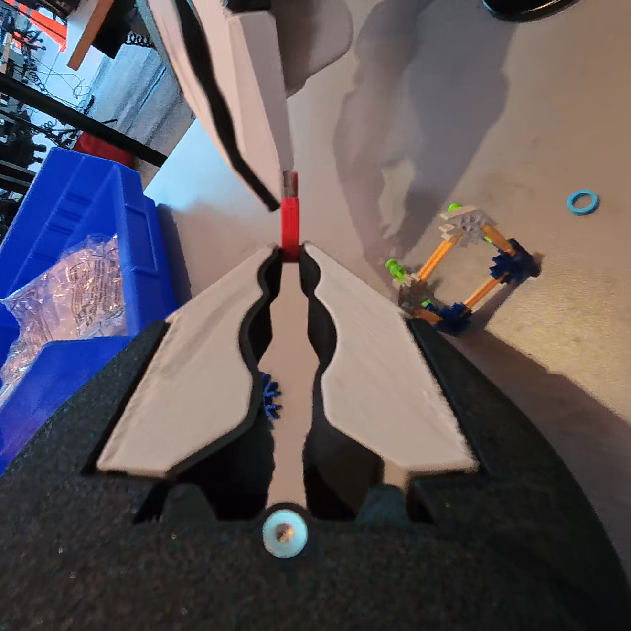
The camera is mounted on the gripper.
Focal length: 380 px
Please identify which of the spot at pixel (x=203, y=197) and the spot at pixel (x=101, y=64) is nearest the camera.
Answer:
The spot at pixel (x=203, y=197)
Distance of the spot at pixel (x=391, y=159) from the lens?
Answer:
0.213 m
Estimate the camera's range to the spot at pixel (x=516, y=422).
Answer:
0.074 m
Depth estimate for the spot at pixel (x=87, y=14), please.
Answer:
1.061 m
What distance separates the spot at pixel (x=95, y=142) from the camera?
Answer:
2.122 m
